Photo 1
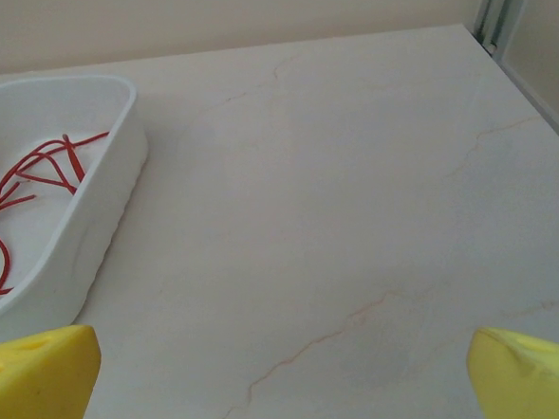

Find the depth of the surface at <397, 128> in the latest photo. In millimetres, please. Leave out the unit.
349
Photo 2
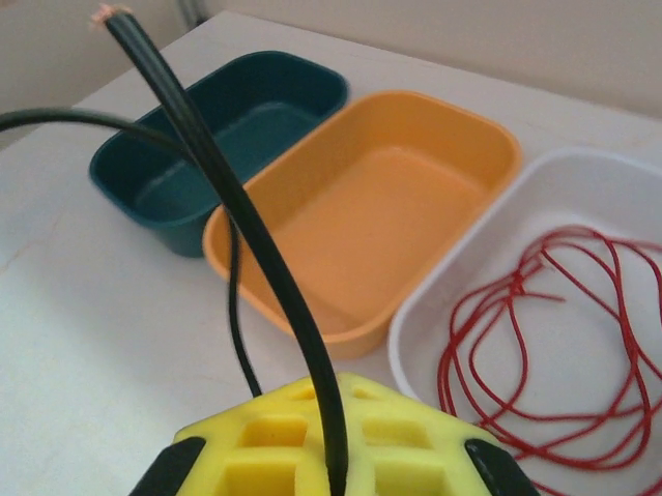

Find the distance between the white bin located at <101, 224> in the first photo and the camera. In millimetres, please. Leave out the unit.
259
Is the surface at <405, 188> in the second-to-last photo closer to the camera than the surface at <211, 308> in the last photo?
yes
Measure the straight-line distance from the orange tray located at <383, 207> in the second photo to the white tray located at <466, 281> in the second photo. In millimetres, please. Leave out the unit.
109
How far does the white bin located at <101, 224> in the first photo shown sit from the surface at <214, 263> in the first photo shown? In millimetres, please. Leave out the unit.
83
